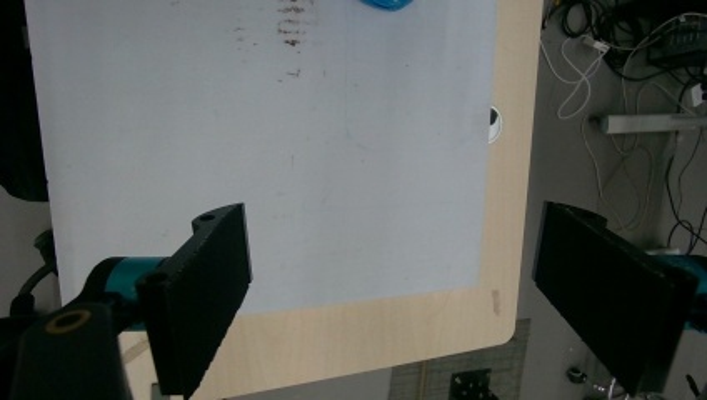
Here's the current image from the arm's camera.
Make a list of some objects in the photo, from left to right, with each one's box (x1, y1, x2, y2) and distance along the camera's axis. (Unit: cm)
- black cable: [20, 263, 57, 295], 79.9 cm
- white cable: [540, 38, 605, 120], 134.4 cm
- white cable: [580, 117, 654, 232], 156.5 cm

